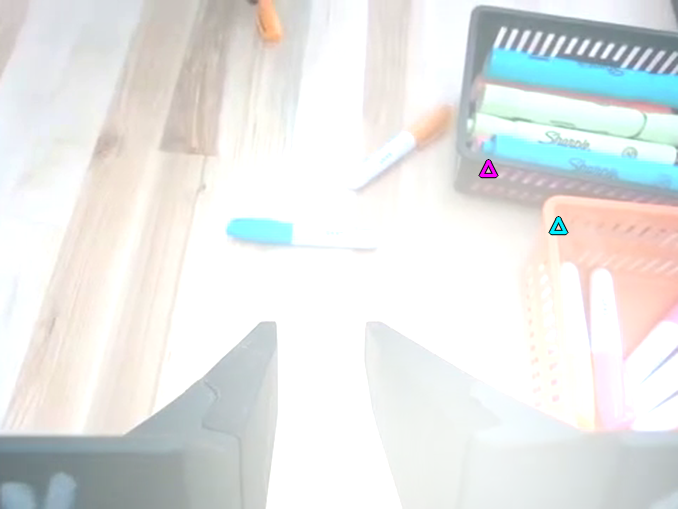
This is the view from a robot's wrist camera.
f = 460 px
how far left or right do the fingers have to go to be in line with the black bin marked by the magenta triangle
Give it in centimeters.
Right by 10.3 cm
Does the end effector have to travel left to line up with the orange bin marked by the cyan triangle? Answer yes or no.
No
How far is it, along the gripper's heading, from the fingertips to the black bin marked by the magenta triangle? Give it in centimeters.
15.2 cm
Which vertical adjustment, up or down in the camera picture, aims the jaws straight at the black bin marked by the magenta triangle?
Up
